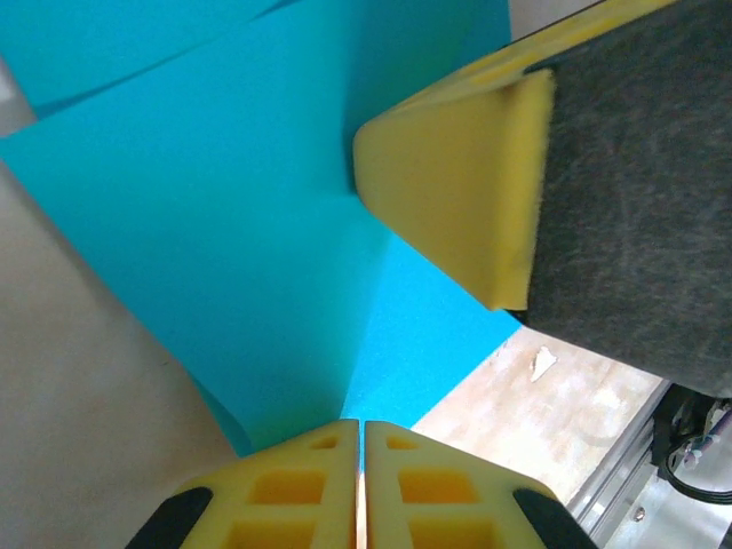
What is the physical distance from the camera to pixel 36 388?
0.063m

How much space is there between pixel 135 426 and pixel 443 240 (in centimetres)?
5.9

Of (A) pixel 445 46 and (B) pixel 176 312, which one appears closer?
(B) pixel 176 312

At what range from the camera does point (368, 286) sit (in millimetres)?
96

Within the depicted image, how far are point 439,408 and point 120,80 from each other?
10.7 cm

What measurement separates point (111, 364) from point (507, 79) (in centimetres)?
7.0

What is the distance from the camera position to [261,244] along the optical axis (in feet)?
0.257

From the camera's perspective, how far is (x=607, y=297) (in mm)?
61

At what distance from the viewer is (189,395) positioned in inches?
3.08

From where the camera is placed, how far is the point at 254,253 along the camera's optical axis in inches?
3.07

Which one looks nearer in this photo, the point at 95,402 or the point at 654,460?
the point at 95,402

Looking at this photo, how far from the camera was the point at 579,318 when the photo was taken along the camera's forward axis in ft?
0.209

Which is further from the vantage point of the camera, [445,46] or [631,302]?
[445,46]

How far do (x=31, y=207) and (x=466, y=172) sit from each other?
58 millimetres

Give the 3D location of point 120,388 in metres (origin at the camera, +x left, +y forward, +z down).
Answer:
(0.038, 0.071, 0.017)

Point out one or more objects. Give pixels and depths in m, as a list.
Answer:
- paper [229,206]: 0.073 m
- small white scrap [542,364]: 0.159 m

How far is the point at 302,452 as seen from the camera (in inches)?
3.00

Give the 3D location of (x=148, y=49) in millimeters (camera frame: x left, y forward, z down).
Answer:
(29, 61, -31)
